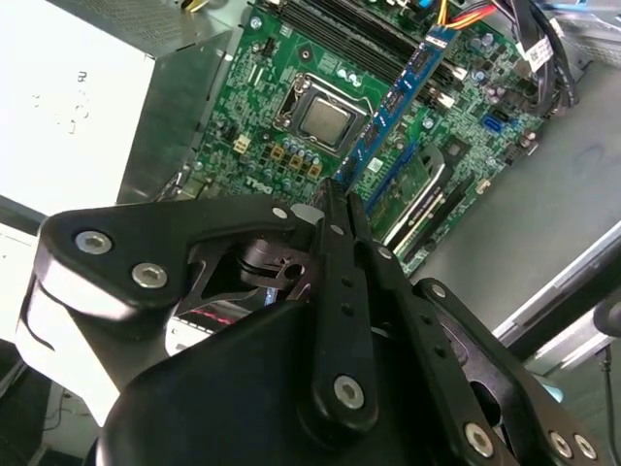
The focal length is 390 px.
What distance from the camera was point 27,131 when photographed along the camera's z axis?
194 mm

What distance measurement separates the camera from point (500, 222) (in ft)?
1.02

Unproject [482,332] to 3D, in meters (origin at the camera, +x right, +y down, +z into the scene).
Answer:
(0.050, 0.030, 0.110)

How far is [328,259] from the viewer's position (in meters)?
0.10

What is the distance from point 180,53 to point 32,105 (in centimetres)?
7.7

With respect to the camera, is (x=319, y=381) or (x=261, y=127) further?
(x=261, y=127)

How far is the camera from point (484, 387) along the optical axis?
99 millimetres

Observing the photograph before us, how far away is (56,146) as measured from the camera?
19.7 cm

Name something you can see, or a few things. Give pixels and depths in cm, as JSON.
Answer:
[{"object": "bluish board", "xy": [398, 92], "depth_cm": 16.3}, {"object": "square metal processor", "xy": [325, 118], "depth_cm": 31.7}]

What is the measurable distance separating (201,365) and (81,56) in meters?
0.17

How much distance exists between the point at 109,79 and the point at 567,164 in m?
0.29

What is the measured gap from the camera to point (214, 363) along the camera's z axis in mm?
65

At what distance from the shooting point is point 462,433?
2.57 inches

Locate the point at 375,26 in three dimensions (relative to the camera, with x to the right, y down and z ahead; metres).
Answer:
(0.049, -0.149, 0.279)

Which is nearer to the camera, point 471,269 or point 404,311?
point 404,311

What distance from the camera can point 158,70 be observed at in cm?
18.3

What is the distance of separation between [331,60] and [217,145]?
0.399 ft

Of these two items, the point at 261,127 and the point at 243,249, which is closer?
the point at 243,249
